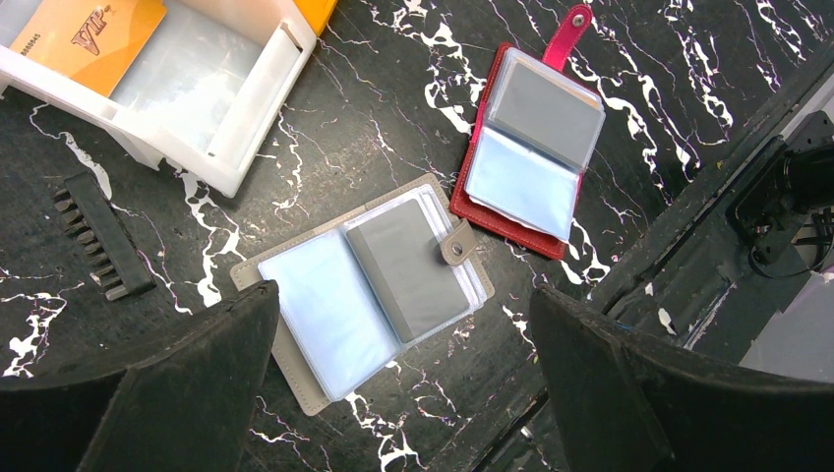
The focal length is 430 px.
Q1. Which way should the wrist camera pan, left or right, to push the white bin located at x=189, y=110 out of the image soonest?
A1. Right.

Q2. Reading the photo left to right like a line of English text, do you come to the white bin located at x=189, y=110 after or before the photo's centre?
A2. Before.

